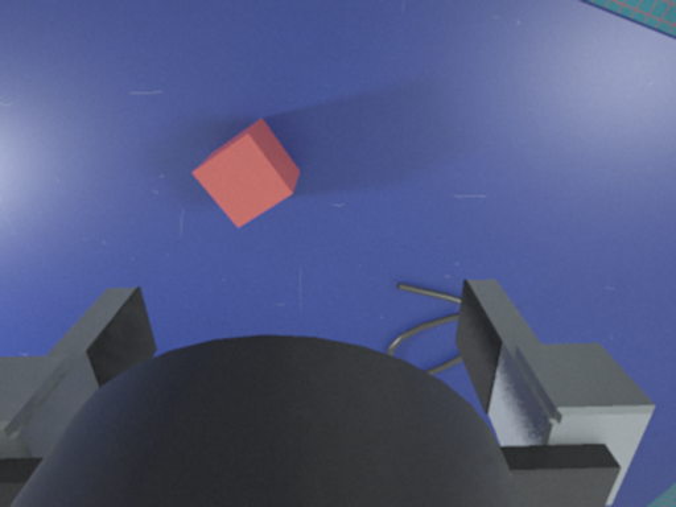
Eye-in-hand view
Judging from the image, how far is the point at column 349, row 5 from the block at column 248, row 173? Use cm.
12.0 cm.
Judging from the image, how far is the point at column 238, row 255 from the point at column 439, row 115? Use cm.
19.0 cm.
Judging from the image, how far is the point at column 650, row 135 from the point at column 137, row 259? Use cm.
40.0 cm.
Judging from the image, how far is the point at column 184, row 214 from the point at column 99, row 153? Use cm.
7.2 cm.
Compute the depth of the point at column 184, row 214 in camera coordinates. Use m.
0.328 m.
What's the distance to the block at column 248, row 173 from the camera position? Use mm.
263 mm.
